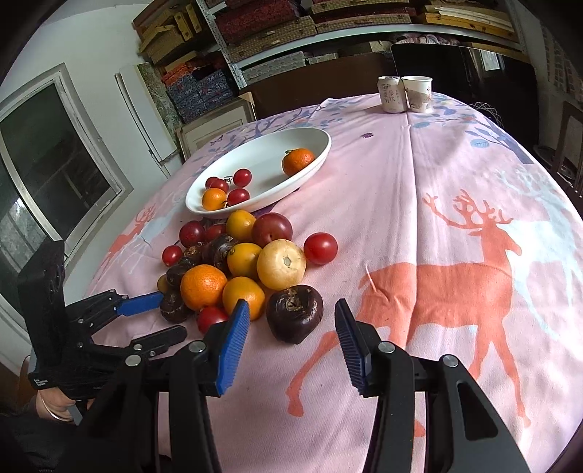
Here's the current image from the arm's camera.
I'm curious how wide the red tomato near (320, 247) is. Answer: approx. 29 mm
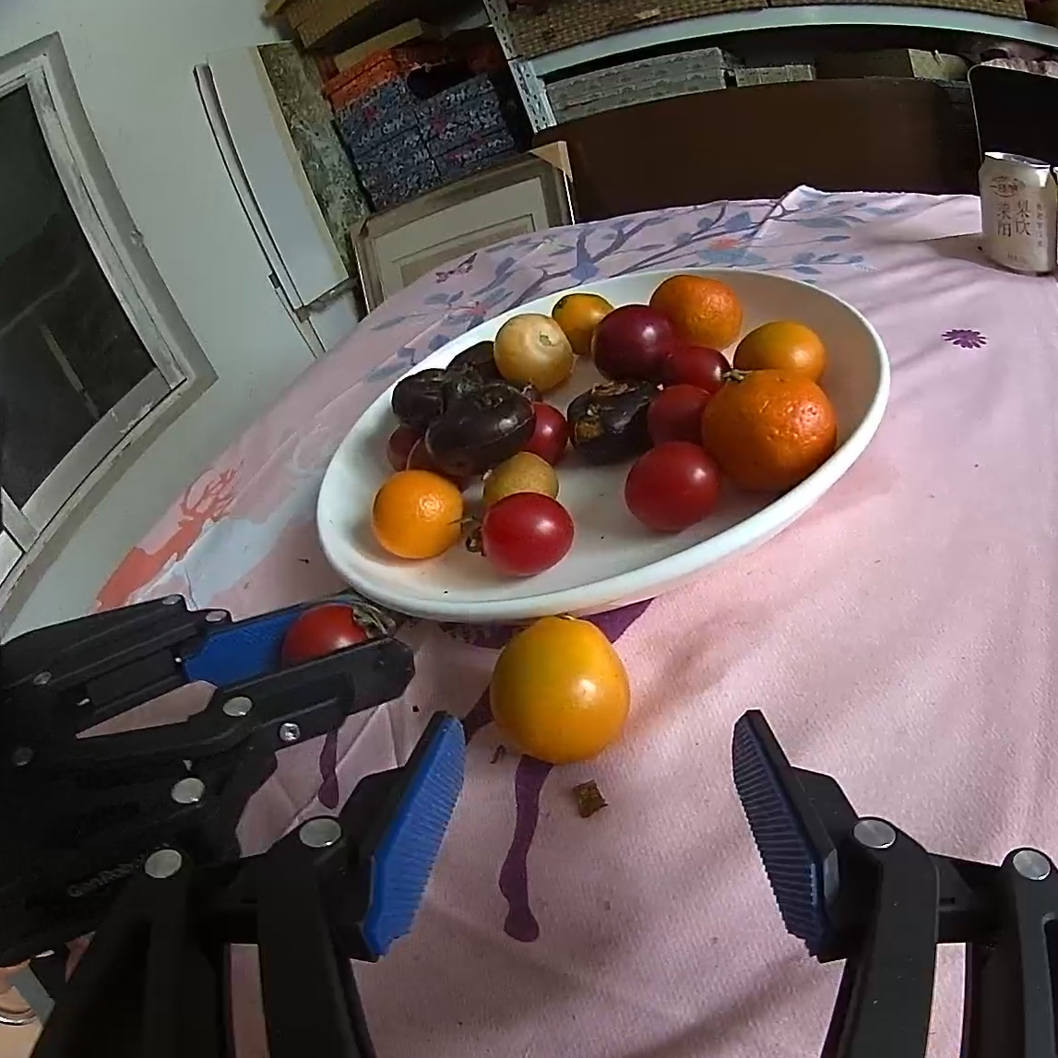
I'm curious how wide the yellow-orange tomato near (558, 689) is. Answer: approx. 35 mm
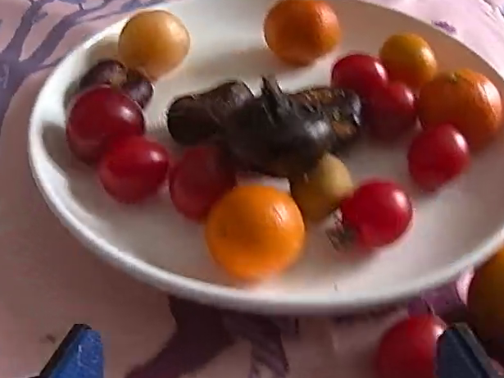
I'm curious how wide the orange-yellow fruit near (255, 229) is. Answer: approx. 36 mm
